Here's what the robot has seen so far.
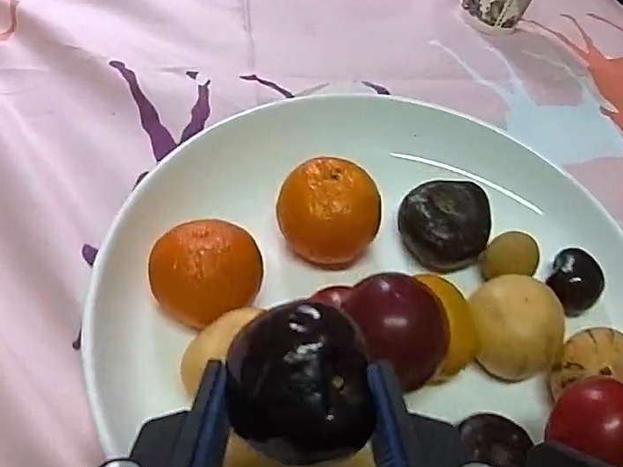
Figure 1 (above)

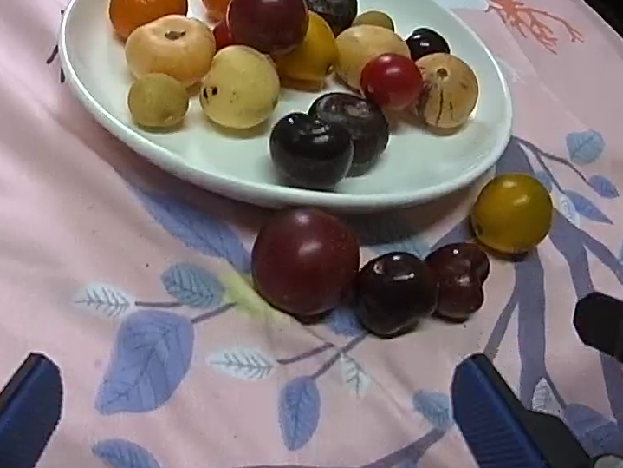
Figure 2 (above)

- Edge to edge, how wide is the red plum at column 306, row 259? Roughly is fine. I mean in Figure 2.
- The red plum at column 306, row 259 is approximately 4 centimeters in width.
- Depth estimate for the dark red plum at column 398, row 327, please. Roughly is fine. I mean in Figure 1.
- The camera's distance to the dark red plum at column 398, row 327 comes out to 17 centimeters.
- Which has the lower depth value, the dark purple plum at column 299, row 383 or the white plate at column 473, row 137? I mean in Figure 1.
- In the depth comparison of the dark purple plum at column 299, row 383 and the white plate at column 473, row 137, the closer one is the dark purple plum.
